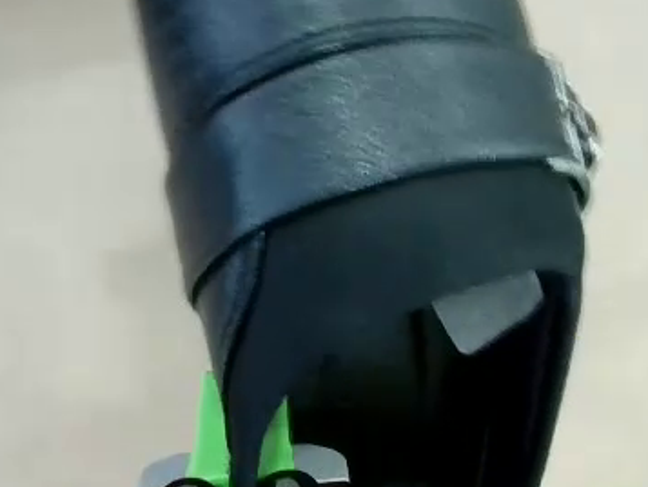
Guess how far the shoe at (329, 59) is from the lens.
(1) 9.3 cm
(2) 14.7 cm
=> (1) 9.3 cm
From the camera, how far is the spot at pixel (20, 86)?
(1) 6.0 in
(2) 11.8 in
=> (2) 11.8 in
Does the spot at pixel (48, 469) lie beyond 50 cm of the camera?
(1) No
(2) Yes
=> (1) No
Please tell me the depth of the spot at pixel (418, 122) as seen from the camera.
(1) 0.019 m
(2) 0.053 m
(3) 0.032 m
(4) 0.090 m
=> (4) 0.090 m
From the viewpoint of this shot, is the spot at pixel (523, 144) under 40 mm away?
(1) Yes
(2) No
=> (2) No
